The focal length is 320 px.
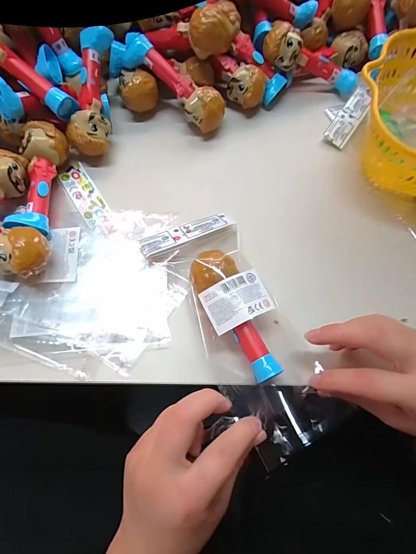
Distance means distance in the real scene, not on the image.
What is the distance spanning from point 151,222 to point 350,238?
0.24 metres

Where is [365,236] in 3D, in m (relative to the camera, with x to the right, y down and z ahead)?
(0.185, -0.048, 0.372)

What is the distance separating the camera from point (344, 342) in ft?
0.79

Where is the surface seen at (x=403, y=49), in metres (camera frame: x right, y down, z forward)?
(0.222, -0.260, 0.361)

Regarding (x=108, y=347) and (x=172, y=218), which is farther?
(x=172, y=218)

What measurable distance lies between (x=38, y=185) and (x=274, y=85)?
11.94 inches

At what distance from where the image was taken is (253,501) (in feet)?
1.27

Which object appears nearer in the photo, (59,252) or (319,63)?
(59,252)

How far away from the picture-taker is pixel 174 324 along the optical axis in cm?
29.5

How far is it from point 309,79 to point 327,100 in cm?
4.0

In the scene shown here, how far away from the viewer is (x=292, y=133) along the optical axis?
15.72 inches

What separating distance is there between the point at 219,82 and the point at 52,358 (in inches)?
14.72

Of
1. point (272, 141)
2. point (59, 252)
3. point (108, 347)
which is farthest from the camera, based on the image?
point (272, 141)

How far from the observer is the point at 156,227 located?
329 millimetres

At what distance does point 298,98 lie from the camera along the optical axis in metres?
0.43

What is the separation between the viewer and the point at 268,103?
404 mm

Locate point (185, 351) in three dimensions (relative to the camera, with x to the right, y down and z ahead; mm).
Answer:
(-20, 67, 286)

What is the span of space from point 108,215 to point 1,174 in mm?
106

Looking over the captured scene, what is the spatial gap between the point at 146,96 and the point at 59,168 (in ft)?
0.43

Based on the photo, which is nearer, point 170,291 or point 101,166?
point 170,291

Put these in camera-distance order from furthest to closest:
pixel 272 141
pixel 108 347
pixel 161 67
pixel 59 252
pixel 272 141, pixel 161 67, pixel 59 252, pixel 108 347

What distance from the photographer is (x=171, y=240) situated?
31.2 cm

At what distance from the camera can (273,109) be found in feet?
1.36
